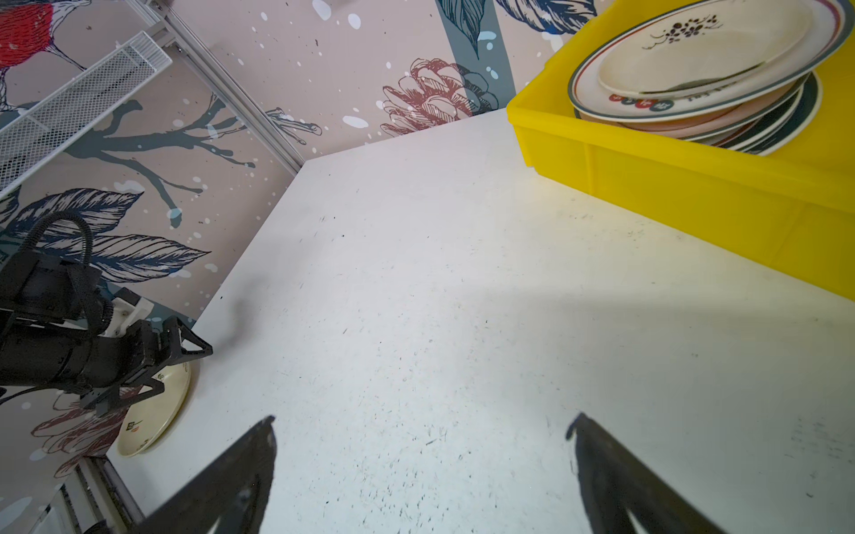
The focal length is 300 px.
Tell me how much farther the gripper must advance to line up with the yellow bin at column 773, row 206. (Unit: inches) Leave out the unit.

5.2

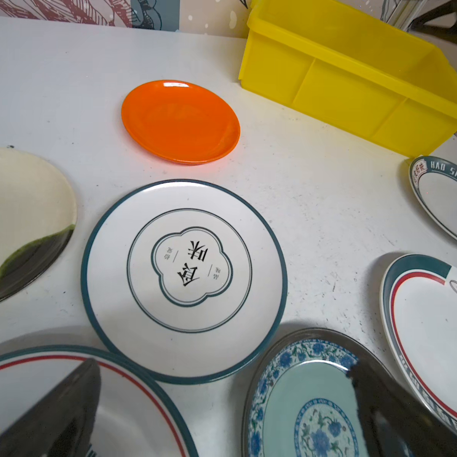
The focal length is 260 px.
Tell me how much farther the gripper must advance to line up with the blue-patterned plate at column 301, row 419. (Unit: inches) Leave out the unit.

2.1

